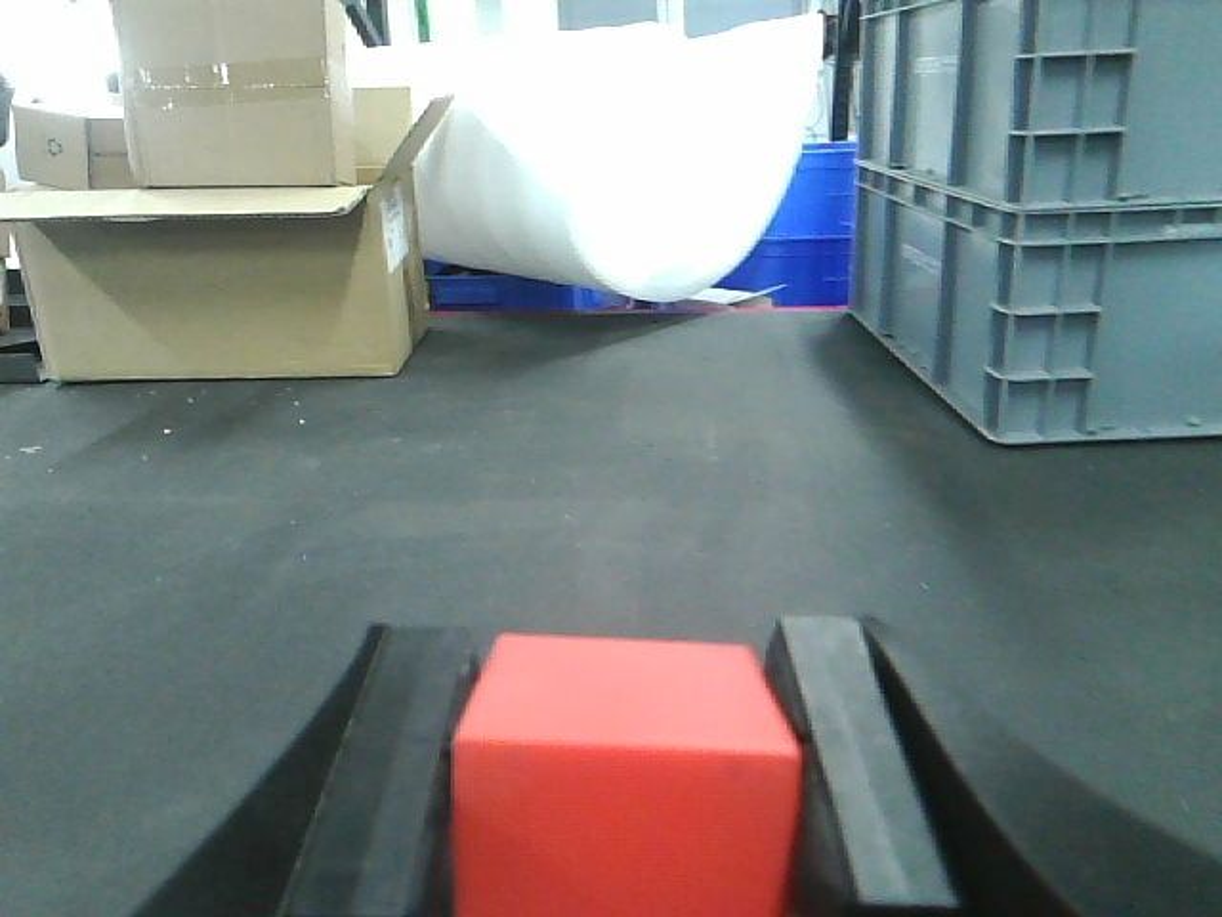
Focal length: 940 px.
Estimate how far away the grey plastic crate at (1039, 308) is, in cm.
86.6
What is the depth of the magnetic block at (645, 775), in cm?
8.7
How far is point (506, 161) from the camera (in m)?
1.225
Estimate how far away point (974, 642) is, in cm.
60.4
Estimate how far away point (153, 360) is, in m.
1.205
